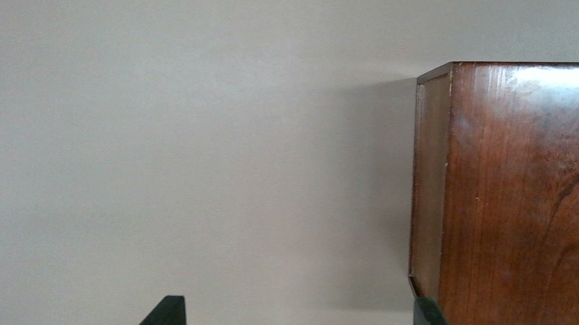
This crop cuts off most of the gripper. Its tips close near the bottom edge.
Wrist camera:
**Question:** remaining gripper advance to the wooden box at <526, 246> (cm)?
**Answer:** Roughly 27.8 cm.

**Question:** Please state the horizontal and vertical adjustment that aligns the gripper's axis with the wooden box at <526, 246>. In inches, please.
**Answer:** Go 9.6 in to the right and 1.9 in down.

